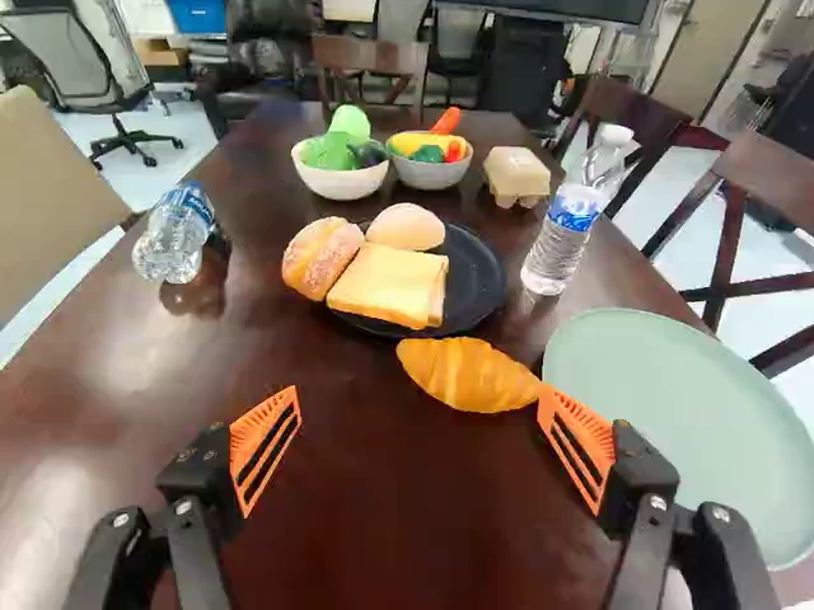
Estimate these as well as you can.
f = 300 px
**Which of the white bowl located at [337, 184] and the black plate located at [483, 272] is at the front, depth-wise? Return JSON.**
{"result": "black plate"}

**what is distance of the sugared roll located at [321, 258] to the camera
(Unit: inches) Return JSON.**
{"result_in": 12.6}

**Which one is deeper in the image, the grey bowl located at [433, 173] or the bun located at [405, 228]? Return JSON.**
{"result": "grey bowl"}

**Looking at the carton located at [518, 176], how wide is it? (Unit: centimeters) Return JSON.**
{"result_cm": 10.8}

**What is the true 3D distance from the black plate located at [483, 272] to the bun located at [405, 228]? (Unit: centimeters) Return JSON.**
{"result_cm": 12.2}

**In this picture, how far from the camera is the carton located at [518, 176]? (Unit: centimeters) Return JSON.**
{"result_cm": 51.7}

